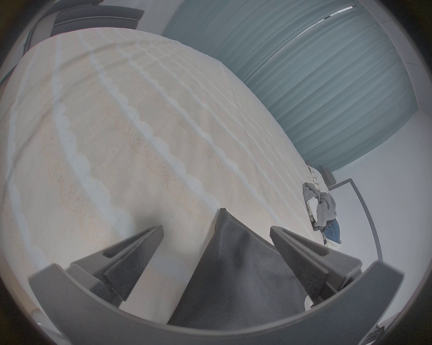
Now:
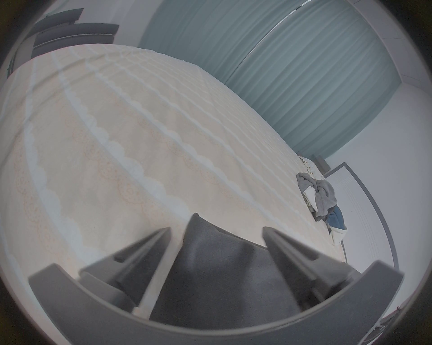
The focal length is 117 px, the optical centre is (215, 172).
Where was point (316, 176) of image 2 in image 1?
[321, 188]
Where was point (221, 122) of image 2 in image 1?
[244, 127]
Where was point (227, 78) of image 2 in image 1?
[247, 77]
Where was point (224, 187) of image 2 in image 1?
[246, 189]
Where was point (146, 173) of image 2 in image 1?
[188, 171]
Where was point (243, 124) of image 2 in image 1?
[261, 130]
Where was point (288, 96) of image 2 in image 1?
[305, 104]
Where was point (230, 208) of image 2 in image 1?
[249, 208]
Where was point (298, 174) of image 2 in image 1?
[304, 184]
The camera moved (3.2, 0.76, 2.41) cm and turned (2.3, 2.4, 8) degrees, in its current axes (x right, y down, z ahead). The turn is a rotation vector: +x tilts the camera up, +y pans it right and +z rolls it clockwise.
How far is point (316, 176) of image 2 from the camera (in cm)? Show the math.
In image 1: (321, 188)
Lens distortion: too large to triangulate
Estimated depth ≈ 85.8 cm
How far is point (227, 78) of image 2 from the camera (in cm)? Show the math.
In image 1: (247, 77)
Lens distortion: too large to triangulate
Estimated depth ≈ 113.5 cm
